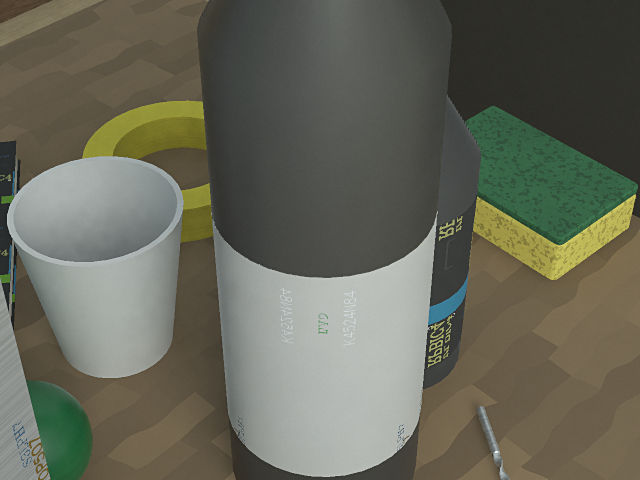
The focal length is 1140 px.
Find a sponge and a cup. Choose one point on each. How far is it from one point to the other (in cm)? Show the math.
Sponge: at (544, 195), depth ~ 64.4 cm
Cup: at (101, 224), depth ~ 59.7 cm
Difference across the image ~ 24.2 cm
Depth difference = 64.4 - 59.7 = 4.7 cm
Total distance = sqrt(difference across the image**2 + depth difference**2) = sqrt(24.2**2 + 4.7**2) = 24.7 cm
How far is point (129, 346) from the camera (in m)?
0.567
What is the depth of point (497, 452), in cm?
54.2
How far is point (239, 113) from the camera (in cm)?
37.7
